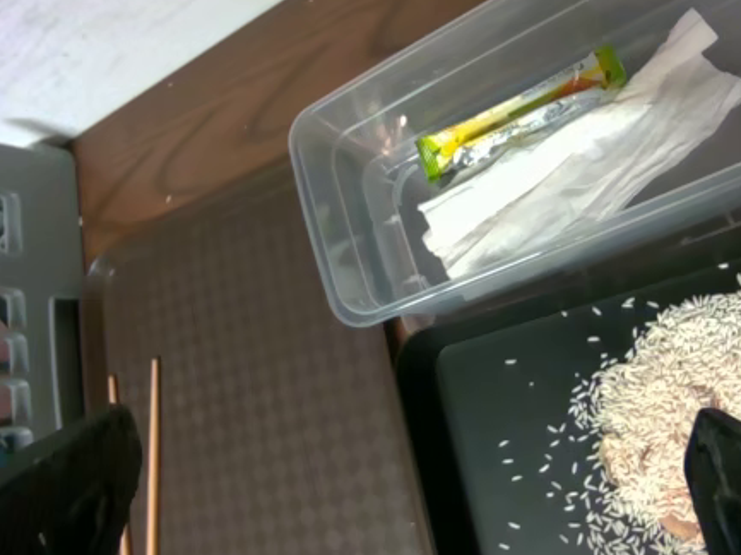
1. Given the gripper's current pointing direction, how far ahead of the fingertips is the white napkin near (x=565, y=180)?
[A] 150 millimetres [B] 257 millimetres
B
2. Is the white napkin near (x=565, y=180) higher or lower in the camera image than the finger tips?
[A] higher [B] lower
A
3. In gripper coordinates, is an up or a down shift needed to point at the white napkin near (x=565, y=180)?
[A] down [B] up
A
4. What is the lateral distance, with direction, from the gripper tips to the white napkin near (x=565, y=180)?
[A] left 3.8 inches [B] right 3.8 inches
B
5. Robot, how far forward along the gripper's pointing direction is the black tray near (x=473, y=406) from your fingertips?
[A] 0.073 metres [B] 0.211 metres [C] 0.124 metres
B
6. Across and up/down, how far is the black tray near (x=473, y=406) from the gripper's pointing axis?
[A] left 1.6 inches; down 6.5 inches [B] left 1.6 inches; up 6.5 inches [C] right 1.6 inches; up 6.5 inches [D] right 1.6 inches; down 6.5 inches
D
